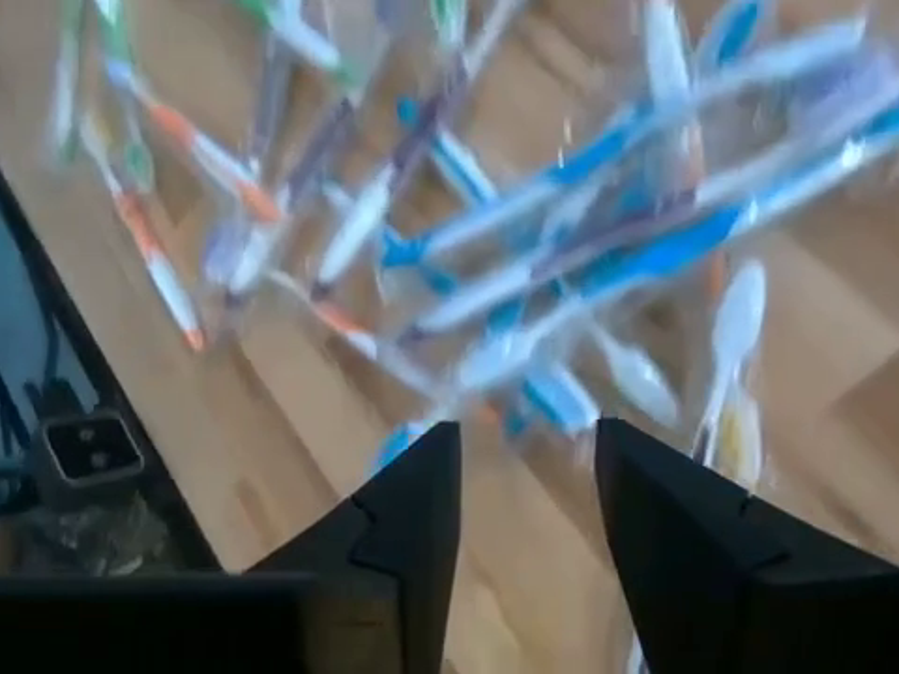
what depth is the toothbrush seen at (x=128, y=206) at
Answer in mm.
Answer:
approximately 356 millimeters
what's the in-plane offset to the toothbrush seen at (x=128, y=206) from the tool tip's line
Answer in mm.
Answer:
left by 220 millimeters, up by 2 millimeters
